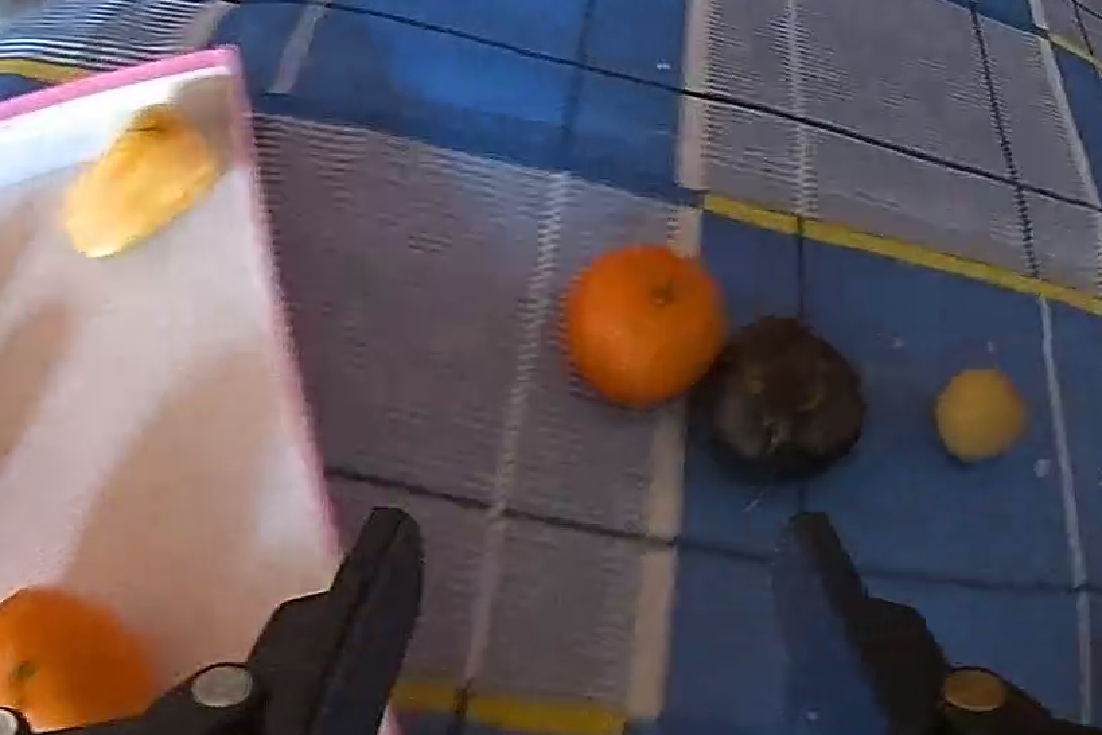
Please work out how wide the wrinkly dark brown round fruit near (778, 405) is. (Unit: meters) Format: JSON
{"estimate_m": 0.041}
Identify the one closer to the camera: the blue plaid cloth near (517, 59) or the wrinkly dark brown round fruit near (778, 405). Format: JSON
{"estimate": "wrinkly dark brown round fruit"}
